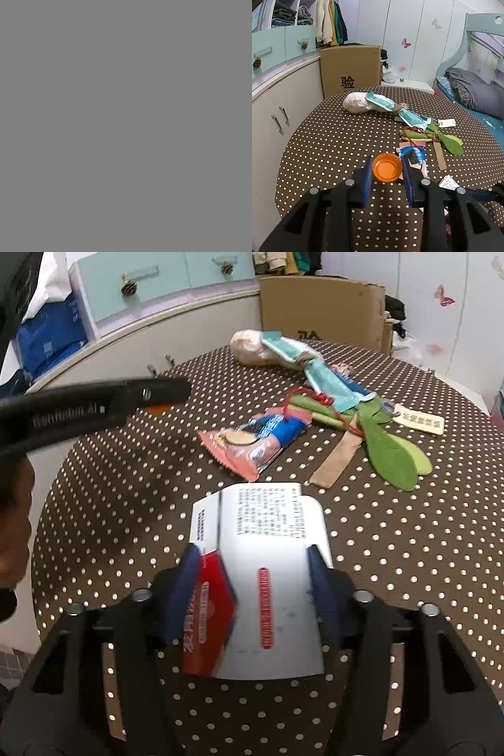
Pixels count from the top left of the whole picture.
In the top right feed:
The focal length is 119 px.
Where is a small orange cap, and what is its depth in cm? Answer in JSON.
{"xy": [387, 167], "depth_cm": 12.1}
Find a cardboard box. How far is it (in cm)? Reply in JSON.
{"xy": [350, 68], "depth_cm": 73.9}
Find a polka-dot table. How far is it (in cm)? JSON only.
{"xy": [331, 139], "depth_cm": 21.1}
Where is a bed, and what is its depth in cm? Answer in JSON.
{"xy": [482, 100], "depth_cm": 92.7}
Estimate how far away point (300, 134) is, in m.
0.208
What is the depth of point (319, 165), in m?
0.167
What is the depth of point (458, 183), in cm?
16.3
